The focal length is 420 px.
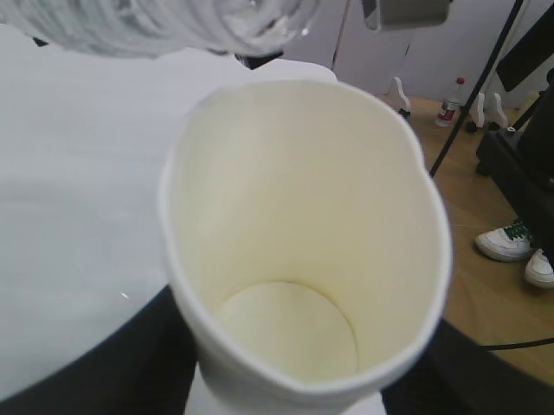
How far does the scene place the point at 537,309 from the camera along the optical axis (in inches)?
45.47

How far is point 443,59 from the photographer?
6.352 feet

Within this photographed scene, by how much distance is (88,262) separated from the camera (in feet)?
0.799

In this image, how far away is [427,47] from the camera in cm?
188.8

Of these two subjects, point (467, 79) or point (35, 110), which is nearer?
point (35, 110)

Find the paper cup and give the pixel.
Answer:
(303, 258)

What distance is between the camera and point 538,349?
1.052 meters

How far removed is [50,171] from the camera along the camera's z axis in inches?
11.70

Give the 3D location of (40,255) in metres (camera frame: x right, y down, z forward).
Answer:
(-0.134, 0.035, 0.242)

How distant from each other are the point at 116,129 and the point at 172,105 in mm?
61

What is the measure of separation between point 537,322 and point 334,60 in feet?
3.858

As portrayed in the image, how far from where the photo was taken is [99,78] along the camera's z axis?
407 mm

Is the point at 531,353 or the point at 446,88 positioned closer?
the point at 531,353

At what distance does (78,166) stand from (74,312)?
125 mm

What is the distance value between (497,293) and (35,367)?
1.230m

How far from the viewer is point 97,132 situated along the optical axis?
13.41 inches

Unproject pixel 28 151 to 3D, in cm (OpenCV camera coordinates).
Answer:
(-18.0, -3.0, 31.0)

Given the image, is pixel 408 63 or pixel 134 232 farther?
pixel 408 63
